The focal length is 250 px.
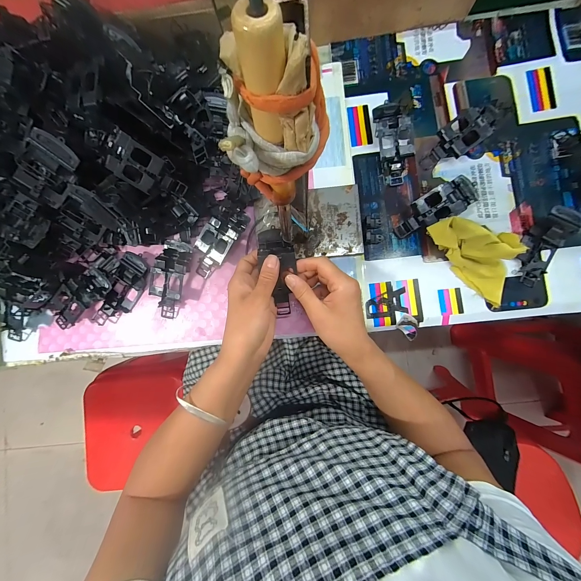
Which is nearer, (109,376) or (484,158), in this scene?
(484,158)

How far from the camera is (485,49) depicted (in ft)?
1.187

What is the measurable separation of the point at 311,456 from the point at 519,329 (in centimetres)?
113.1

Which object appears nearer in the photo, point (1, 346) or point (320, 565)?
point (320, 565)

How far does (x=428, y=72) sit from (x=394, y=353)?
0.956 m

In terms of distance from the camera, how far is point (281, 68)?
102 mm

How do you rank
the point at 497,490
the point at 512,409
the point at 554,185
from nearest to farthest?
the point at 497,490, the point at 554,185, the point at 512,409

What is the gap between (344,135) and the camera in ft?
1.207

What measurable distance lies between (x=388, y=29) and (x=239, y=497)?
61.7 centimetres

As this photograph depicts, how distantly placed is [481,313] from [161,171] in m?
0.453

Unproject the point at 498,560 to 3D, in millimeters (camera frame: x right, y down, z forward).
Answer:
(144, 186, 172)

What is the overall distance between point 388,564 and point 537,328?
3.888 ft

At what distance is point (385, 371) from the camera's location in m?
0.294

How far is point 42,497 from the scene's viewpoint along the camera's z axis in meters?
1.157

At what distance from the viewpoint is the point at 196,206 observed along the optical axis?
1.157ft

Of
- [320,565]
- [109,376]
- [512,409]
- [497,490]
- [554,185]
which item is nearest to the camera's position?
[320,565]

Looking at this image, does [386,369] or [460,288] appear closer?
[386,369]

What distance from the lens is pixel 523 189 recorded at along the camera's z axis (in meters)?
0.350

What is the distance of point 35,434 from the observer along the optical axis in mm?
1165

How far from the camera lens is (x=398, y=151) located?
1.109 ft

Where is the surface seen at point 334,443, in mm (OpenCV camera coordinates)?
(48, 167, 274)

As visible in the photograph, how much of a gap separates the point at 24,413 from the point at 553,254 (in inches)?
75.21

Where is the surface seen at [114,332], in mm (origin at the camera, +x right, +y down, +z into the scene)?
(-262, 62, 372)
